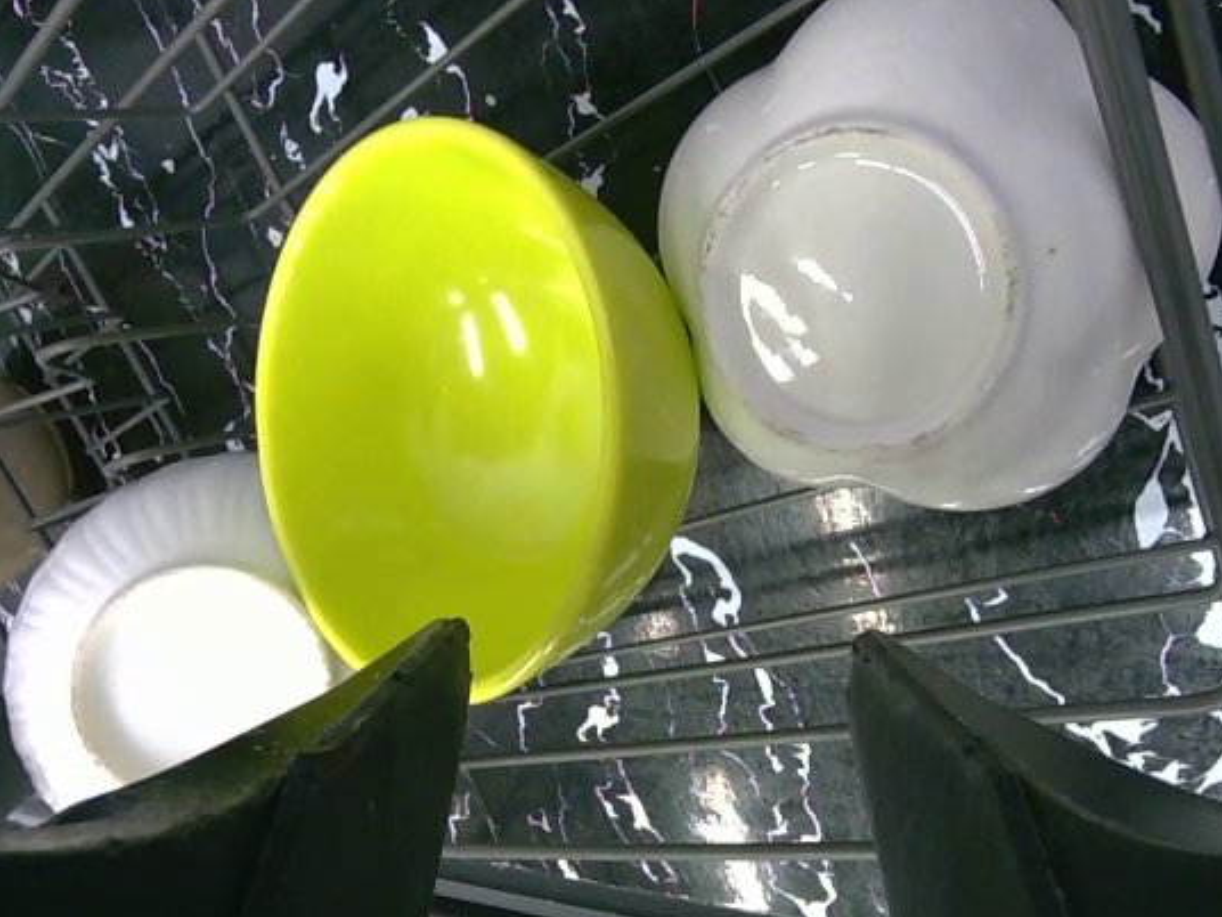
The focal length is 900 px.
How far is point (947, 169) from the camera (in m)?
0.127
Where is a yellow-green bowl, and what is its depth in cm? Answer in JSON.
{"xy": [477, 386], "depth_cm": 21.3}
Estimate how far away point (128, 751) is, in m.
0.211
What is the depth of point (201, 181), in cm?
28.8
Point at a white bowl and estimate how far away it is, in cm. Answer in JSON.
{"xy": [903, 265], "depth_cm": 13.4}
